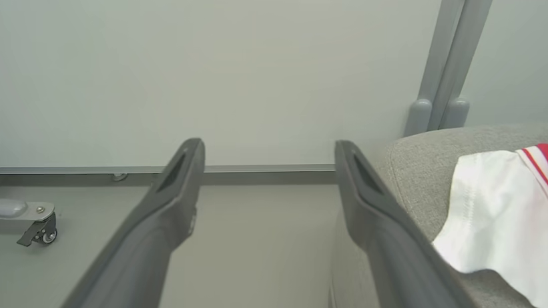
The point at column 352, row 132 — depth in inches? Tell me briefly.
Roughly 26.2 inches.
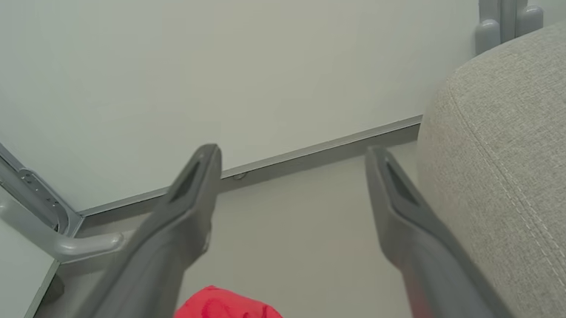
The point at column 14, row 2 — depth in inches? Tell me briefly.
Roughly 21.5 inches.
